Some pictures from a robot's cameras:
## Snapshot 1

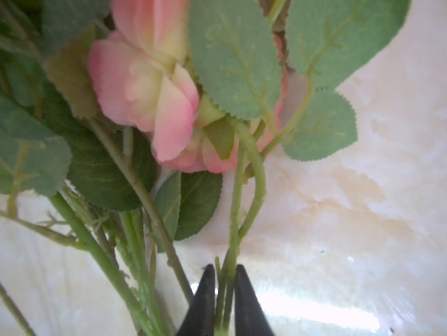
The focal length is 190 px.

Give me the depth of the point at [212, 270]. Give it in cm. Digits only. 8.8
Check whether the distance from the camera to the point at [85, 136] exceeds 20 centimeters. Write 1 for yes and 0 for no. 0
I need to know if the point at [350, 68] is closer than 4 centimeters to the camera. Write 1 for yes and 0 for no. 0
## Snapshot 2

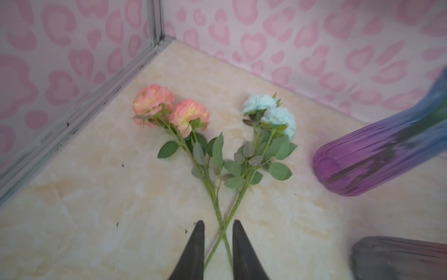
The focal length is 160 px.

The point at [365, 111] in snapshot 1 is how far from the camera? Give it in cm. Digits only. 9.7
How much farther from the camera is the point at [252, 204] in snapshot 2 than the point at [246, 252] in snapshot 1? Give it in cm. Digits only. 16.7
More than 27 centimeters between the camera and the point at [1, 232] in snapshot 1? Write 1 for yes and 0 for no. 0
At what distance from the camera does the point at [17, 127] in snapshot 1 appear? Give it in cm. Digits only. 6.1
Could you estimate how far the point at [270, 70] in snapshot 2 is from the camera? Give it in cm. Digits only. 48.4
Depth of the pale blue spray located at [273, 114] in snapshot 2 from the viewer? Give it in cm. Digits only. 31.0
